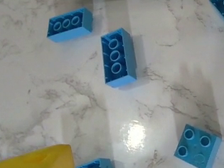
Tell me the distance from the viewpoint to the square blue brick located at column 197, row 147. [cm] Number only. 24.9
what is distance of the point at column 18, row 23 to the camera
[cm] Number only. 49.2
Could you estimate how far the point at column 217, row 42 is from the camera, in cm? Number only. 28.3
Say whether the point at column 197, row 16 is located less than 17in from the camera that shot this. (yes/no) yes
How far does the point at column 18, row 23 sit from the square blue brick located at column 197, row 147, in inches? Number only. 14.7
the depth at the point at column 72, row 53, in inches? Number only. 15.7
